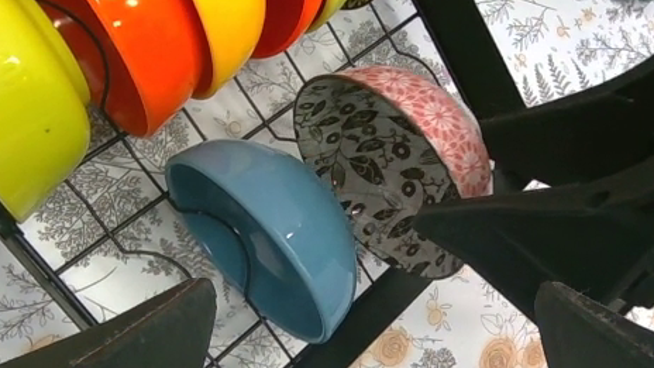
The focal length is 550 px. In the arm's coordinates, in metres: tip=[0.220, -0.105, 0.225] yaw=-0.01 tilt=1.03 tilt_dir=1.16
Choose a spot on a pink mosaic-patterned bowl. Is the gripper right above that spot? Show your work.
Pink mosaic-patterned bowl: pixel (385, 136)
Going straight down, the gripper lands at: (183, 265)
Gap right in the image ~ 0.072 m
Gap up in the image ~ 0.067 m
Image right, in the arm's axes = (cos(yaw), sin(yaw)) = (cos(-0.01), sin(-0.01)) = (1.000, -0.010)
Image up, in the arm's axes = (-sin(yaw), cos(yaw)) = (0.010, 1.000)
Move = gap right * image right + gap up * image up = 0.072 * (1.000, -0.010) + 0.067 * (0.010, 1.000) = (0.073, 0.066) m
New position = tip + move = (0.220, -0.105) + (0.073, 0.066) = (0.293, -0.039) m
Length of the move = sqrt(0.073**2 + 0.066**2) = 0.098 m
Lined up (within 0.02 m)? 0.098 >= 0.02, so no
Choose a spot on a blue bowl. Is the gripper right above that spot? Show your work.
Blue bowl: pixel (269, 224)
Going straight down, the gripper lands at: (183, 265)
Gap right in the image ~ 0.006 m
Gap up in the image ~ 0.021 m
Image right, in the arm's axes = (cos(yaw), sin(yaw)) = (cos(-0.01), sin(-0.01)) = (1.000, -0.010)
Image up, in the arm's axes = (-sin(yaw), cos(yaw)) = (0.010, 1.000)
Move = gap right * image right + gap up * image up = 0.006 * (1.000, -0.010) + 0.021 * (0.010, 1.000) = (0.006, 0.021) m
New position = tip + move = (0.220, -0.105) + (0.006, 0.021) = (0.226, -0.084) m
Length of the move = sqrt(0.006**2 + 0.021**2) = 0.022 m
Lined up (within 0.02 m)? 0.022 >= 0.02, so no
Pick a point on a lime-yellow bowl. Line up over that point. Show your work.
Lime-yellow bowl: pixel (13, 86)
Going straight down, the gripper lands at: (183, 265)
Gap right in the image ~ -0.085 m
Gap up in the image ~ 0.064 m
Image right, in the arm's axes = (cos(yaw), sin(yaw)) = (cos(-0.01), sin(-0.01)) = (1.000, -0.010)
Image up, in the arm's axes = (-sin(yaw), cos(yaw)) = (0.010, 1.000)
Move = gap right * image right + gap up * image up = -0.085 * (1.000, -0.010) + 0.064 * (0.010, 1.000) = (-0.084, 0.065) m
New position = tip + move = (0.220, -0.105) + (-0.084, 0.065) = (0.136, -0.040) m
Length of the move = sqrt((-0.084)**2 + 0.065**2) = 0.106 m
Lined up before the move (within 0.02 m)? 0.106 >= 0.02, so no
